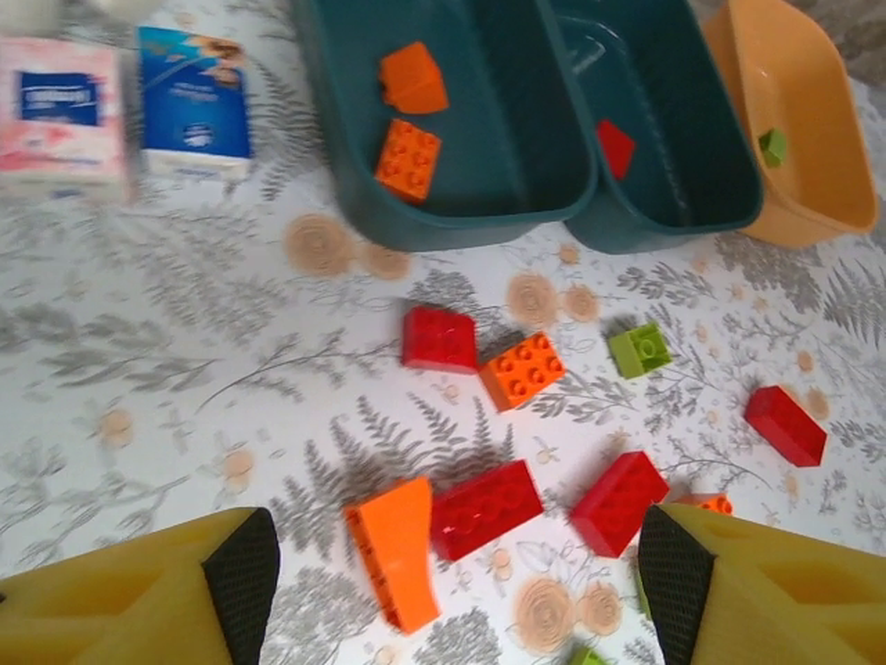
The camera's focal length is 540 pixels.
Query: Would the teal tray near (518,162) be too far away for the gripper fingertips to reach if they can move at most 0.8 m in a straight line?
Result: No
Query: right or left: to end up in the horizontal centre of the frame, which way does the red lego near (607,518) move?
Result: left
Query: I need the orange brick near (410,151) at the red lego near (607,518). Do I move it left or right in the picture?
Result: right
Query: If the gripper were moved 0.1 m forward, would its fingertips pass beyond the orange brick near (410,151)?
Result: No
